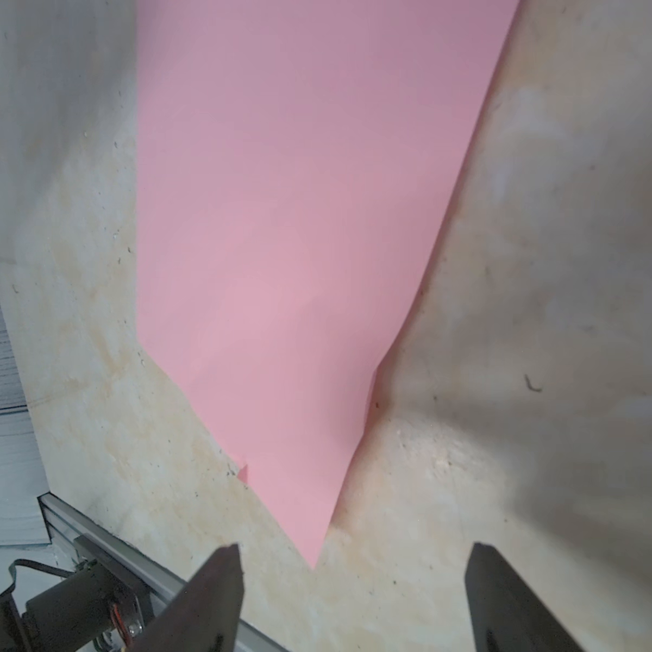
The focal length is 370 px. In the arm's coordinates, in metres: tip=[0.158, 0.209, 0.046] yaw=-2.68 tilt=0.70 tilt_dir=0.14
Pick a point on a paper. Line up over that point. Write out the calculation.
Paper: at (308, 107)
Spot straight below the gripper: (427, 485)
Gap right in the picture ≈ -0.048 m
Gap up in the picture ≈ 0.113 m
Picture right, in the arm's axes = (cos(yaw), sin(yaw)) = (cos(-2.68), sin(-2.68)) = (-0.895, -0.445)
Picture up, in the arm's axes = (-sin(yaw), cos(yaw)) = (0.445, -0.895)
Move = gap right × picture right + gap up × picture up = -0.048 × (-0.895, -0.445) + 0.113 × (0.445, -0.895) = (0.093, -0.080) m
Target = tip + move = (0.158, 0.209) + (0.093, -0.080) = (0.251, 0.129) m
Distance to move = √(0.093² + (-0.080)²) = 0.123 m
Lined up before moving (within 0.02 m)? 0.123 ≥ 0.02, so no
